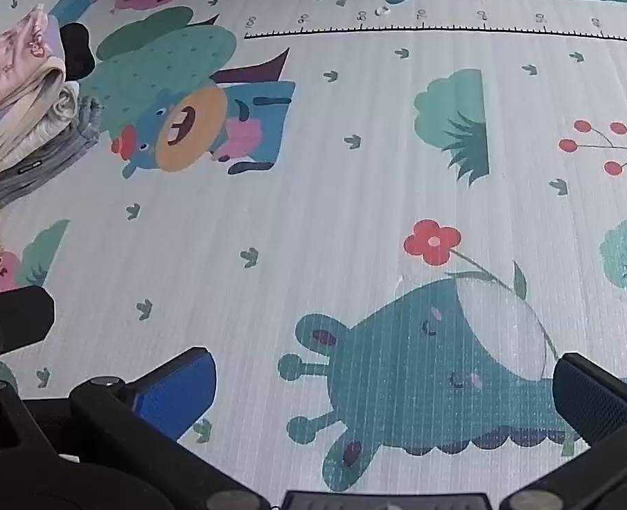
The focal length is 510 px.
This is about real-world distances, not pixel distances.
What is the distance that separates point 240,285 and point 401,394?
0.713 feet

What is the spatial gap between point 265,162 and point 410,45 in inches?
12.23

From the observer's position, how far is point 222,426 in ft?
1.617

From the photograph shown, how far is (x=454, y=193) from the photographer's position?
590 millimetres

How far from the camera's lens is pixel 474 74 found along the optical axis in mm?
696

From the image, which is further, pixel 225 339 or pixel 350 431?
pixel 225 339

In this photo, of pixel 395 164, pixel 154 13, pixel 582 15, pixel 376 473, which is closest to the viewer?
pixel 376 473

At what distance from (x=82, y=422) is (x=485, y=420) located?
1.418ft

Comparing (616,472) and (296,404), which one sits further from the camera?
(296,404)

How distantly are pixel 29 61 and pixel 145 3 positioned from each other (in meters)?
0.542

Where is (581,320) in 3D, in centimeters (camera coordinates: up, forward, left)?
(-7.1, 47.5, -27.3)

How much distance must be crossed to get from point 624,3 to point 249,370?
2.961 feet

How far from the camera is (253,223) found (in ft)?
2.037

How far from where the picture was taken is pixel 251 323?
549 mm

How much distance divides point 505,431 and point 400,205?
0.285 metres

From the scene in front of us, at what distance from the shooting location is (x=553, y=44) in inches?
27.95

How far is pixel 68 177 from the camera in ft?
2.438

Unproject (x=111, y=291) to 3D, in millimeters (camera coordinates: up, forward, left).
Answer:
(-46, 609, 254)

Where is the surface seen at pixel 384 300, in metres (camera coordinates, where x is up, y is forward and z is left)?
(-0.048, 0.534, -0.074)

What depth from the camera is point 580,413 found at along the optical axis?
0.108 m

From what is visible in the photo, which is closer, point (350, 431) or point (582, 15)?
point (350, 431)

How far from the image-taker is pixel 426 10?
0.806m

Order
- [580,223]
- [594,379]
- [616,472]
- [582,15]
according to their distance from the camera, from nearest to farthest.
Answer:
[616,472], [594,379], [580,223], [582,15]
